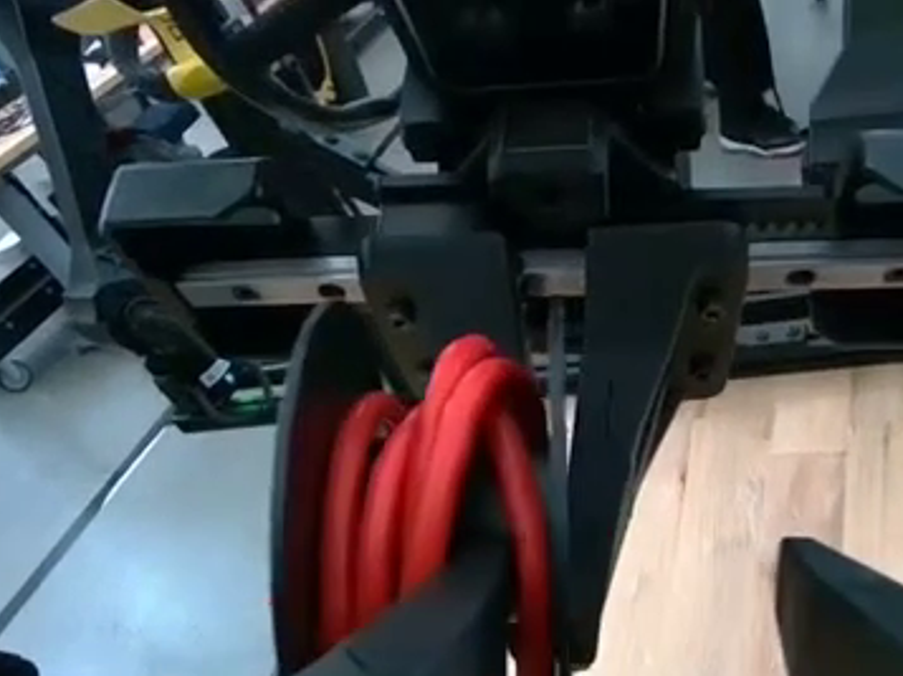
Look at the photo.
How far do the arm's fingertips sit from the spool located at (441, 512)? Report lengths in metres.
0.029 metres
